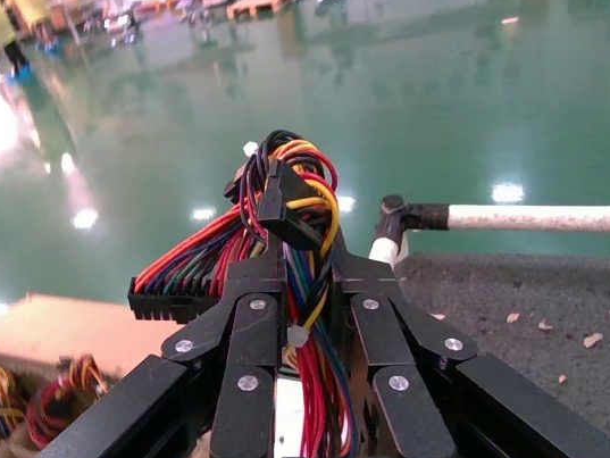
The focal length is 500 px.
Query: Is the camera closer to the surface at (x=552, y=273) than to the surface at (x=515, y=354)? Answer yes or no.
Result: No.
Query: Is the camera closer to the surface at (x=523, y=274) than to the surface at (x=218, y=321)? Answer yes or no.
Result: No.
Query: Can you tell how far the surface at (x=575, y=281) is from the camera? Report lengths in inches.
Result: It's about 21.5 inches away.
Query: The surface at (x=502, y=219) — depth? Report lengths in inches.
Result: Somewhere near 22.0 inches.
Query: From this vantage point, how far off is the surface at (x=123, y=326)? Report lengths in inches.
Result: Maybe 22.3 inches.
